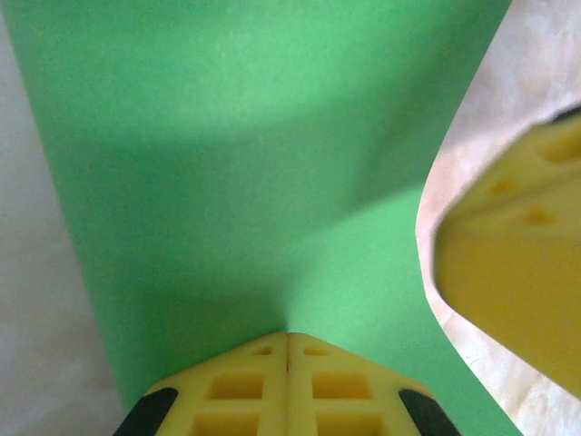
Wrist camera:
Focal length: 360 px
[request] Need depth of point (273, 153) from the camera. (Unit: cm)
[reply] The depth is 8.6 cm.
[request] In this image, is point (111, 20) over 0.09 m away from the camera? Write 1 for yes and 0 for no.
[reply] 0
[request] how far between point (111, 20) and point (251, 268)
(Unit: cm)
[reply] 5.7 cm
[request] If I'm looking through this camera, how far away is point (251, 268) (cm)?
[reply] Around 8.5 cm.
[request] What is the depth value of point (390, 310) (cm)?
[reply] The depth is 11.5 cm.
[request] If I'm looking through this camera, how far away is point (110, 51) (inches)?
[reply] It's 2.5 in away.
